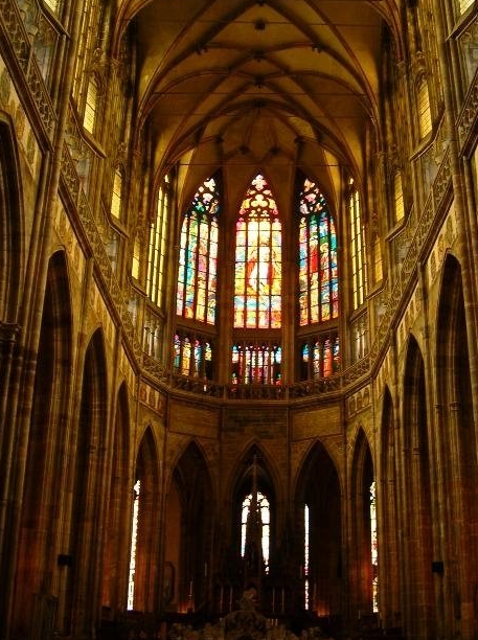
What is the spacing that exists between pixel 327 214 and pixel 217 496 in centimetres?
1388

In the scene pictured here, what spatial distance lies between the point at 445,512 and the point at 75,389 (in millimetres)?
9764

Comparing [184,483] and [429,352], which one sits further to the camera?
[184,483]

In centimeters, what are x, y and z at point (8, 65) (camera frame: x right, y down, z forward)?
(-428, -474, 1576)

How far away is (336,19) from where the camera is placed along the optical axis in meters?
30.9

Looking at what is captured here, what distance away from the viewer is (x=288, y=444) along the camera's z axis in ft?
118

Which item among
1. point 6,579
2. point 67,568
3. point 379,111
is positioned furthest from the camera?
point 379,111

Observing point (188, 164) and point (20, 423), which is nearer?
point (20, 423)

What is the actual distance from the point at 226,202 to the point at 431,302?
2025 cm

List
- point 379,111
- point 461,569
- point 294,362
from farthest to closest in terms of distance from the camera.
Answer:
1. point 294,362
2. point 379,111
3. point 461,569

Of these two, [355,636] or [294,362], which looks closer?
[355,636]

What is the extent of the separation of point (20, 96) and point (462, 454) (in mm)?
12825

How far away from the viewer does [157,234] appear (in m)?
36.4

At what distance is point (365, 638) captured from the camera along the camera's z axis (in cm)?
2186

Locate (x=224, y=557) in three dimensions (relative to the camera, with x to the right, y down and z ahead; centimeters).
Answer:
(-58, 954, 3402)

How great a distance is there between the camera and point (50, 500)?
67.2 ft

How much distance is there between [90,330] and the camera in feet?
77.7

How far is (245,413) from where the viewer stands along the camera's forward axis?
36621 millimetres

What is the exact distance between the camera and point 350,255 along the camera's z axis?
1444 inches

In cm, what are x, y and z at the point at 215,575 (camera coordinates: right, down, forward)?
(-90, 1002, 3329)

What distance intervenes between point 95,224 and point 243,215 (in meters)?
17.3

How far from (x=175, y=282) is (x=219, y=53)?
9840 millimetres

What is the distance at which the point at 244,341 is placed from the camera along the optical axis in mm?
38365
